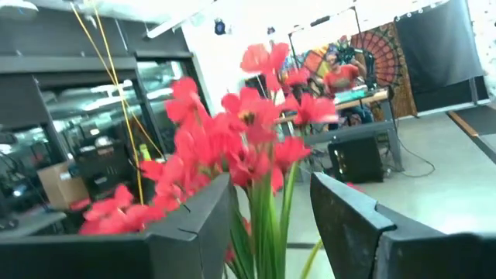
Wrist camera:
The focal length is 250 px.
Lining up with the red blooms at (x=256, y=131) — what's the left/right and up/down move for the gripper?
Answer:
left: 0.8 cm; up: 0.8 cm
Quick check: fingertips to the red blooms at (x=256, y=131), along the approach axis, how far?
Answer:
4.5 cm
